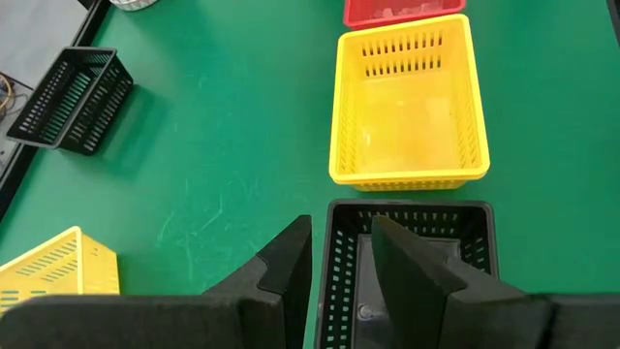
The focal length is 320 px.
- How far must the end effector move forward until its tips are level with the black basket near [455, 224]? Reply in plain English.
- Estimated 0.12 m.
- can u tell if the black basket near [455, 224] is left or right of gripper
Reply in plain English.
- Right for the black basket near [455, 224].
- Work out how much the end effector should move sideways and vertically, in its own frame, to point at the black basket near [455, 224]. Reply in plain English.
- It's 0.10 m right and 0.06 m down.
